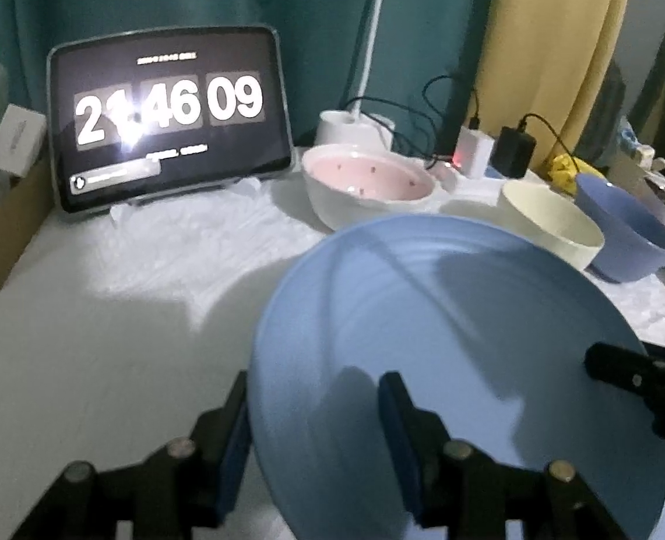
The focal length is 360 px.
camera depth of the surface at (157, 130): 0.29 metres
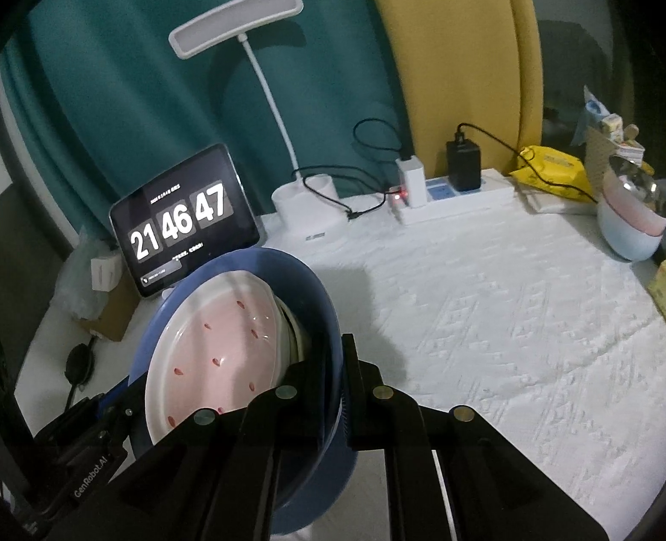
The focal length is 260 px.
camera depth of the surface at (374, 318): 0.26 metres
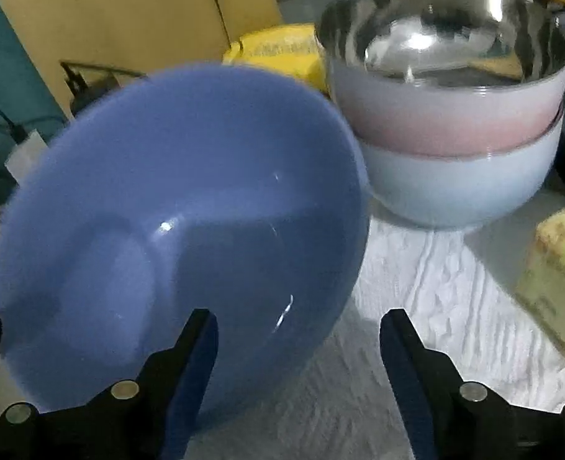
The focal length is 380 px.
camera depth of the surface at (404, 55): 0.17 metres
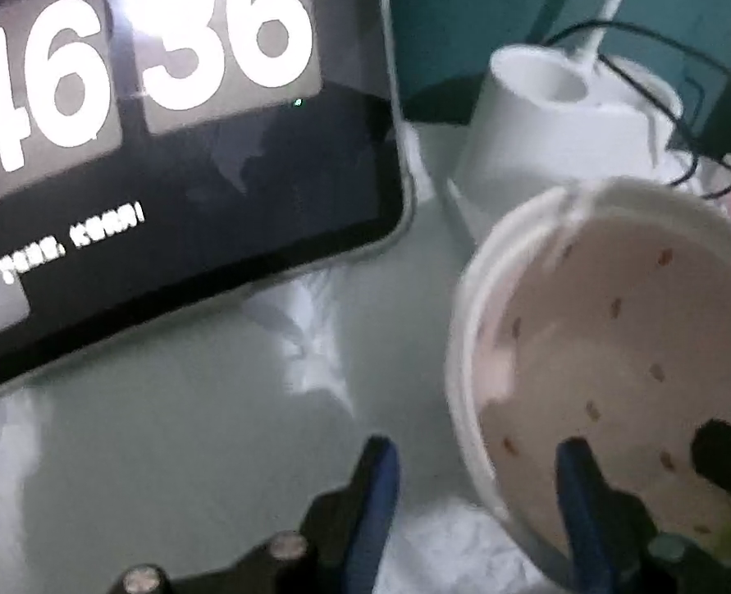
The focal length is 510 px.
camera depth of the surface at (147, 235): 0.15 metres
